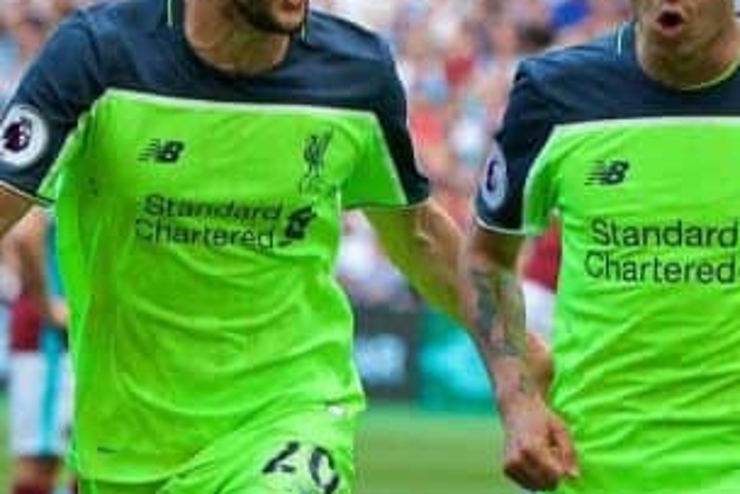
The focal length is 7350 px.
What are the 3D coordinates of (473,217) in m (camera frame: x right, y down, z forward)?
(0.23, -0.07, 16.64)

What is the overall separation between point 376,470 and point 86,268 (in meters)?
34.7

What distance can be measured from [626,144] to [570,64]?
10.7 inches

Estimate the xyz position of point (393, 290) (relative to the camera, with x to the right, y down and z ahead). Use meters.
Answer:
(0.21, 0.40, 66.50)

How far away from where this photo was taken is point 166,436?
56.7ft

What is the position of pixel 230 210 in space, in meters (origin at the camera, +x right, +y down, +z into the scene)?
(-0.33, -0.09, 17.19)

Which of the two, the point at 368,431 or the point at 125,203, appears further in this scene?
the point at 368,431

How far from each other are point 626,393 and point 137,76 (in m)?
1.88

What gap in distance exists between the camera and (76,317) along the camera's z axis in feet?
58.0

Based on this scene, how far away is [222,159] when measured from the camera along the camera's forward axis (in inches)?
678

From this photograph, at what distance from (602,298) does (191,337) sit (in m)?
1.57

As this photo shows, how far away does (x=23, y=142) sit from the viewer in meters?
16.8

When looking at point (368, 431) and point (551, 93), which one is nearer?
point (551, 93)

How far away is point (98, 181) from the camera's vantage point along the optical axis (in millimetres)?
17308

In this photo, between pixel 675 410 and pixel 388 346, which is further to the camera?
pixel 388 346

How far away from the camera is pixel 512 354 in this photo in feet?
53.9

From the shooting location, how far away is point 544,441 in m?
15.6

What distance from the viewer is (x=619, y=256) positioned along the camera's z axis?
16.0 m

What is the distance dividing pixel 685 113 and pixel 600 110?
0.19 m

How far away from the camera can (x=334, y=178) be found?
57.4 feet

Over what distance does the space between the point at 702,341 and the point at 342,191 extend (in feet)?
6.91
